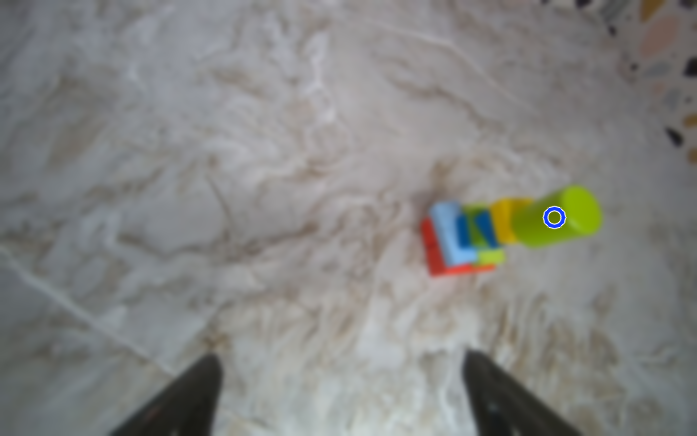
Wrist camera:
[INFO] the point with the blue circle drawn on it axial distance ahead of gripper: 7.6 centimeters
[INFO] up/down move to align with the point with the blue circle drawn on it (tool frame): up by 2.5 centimeters
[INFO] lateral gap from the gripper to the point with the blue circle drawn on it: right by 13.3 centimeters
